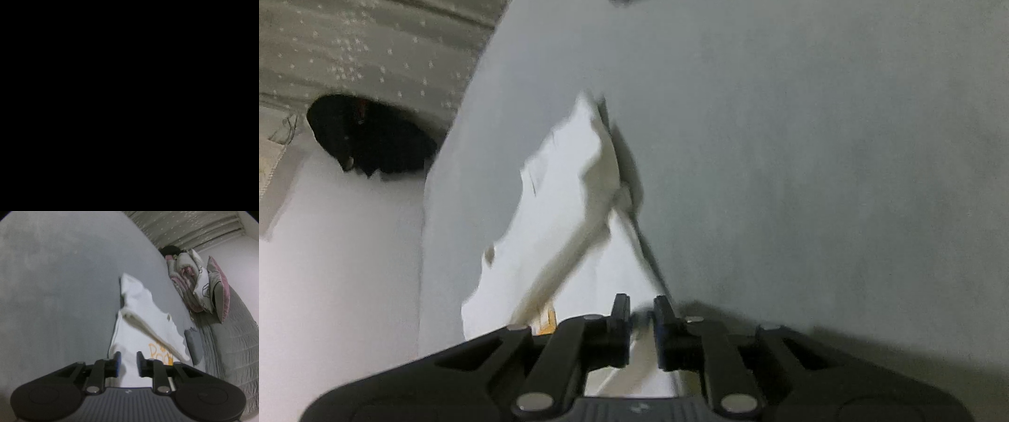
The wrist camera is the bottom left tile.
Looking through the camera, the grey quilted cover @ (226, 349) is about 73 cm away.
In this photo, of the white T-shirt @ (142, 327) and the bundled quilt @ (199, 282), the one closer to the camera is the white T-shirt.
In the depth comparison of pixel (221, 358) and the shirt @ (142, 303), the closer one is the shirt @ (142, 303).
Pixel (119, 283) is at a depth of 27 cm.
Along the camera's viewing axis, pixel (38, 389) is 5 cm out.
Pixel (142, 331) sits 27 cm from the camera.
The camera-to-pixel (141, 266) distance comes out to 45 cm.
